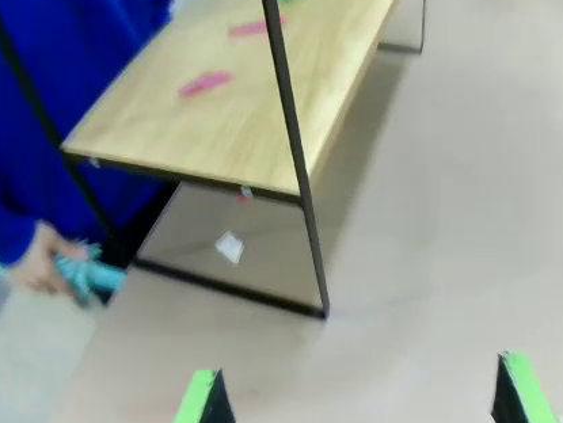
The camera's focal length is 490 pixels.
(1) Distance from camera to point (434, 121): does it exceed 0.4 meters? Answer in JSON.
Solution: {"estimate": true}
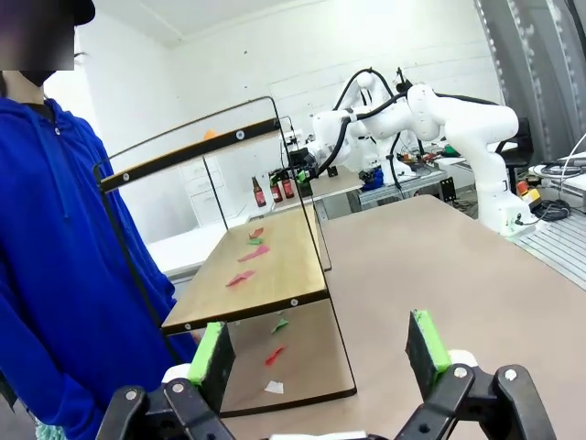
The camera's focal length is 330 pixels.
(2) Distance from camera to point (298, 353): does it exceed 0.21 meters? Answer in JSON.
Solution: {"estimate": true}
